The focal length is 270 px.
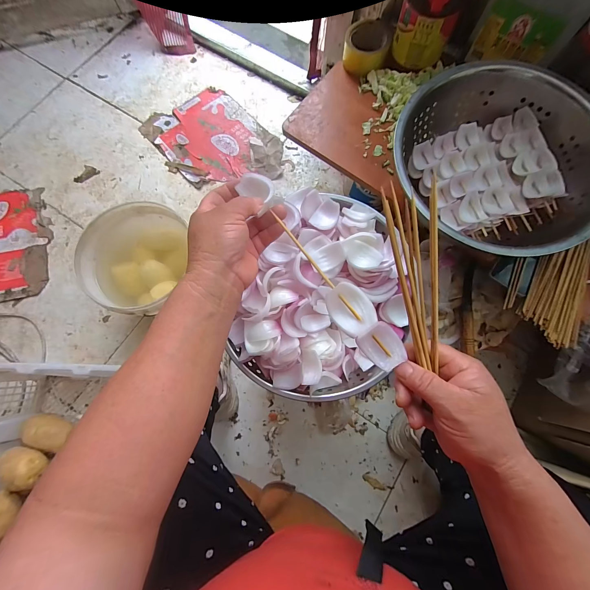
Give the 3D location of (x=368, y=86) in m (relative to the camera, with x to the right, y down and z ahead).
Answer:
(0.163, -0.464, 0.597)

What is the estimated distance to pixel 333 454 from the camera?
679 millimetres

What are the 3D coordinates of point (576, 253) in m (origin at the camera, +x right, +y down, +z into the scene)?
(0.523, -0.077, 0.498)

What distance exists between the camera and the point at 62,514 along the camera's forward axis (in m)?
0.173

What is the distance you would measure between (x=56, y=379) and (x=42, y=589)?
753mm

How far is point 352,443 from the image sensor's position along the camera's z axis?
686mm

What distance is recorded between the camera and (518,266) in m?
0.500

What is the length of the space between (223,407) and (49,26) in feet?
4.611

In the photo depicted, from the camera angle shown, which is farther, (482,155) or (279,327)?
(482,155)

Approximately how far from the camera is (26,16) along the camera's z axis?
0.895 meters

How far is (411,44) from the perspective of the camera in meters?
0.536

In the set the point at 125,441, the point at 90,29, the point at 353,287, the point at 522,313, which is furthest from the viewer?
the point at 90,29

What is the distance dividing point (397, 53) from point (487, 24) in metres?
0.158

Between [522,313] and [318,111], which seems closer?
[522,313]

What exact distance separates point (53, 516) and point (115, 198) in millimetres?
892

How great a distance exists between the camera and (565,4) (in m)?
0.434

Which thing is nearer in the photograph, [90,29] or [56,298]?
[56,298]

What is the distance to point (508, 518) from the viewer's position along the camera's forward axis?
0.219m

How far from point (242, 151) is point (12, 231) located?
727 millimetres

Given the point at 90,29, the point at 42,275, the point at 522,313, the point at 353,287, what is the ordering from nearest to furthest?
the point at 353,287 → the point at 522,313 → the point at 42,275 → the point at 90,29

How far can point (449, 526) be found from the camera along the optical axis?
339 mm

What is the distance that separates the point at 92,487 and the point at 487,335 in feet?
2.250

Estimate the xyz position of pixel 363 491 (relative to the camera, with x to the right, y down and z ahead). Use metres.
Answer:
(0.169, 0.483, 0.661)
